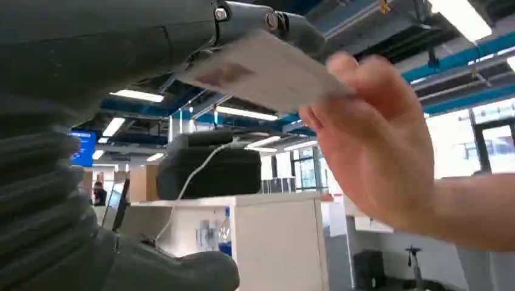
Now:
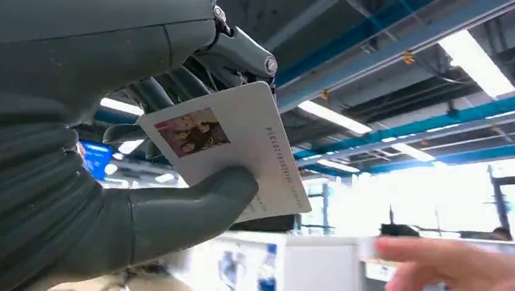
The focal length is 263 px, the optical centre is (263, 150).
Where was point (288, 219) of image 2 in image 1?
[253, 182]
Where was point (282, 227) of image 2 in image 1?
[247, 190]
